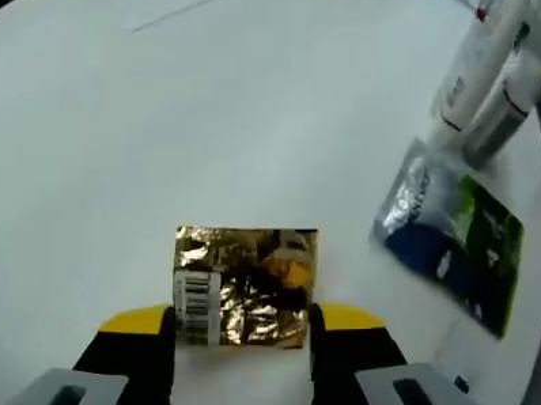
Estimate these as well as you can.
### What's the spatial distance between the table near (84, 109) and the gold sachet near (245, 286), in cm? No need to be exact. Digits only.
22

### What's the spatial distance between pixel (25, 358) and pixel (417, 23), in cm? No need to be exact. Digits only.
69

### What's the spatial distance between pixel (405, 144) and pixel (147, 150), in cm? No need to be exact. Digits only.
22

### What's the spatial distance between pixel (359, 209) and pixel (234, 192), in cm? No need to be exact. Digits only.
9

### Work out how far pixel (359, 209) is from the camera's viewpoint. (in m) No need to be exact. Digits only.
0.20

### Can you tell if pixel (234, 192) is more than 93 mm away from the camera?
yep

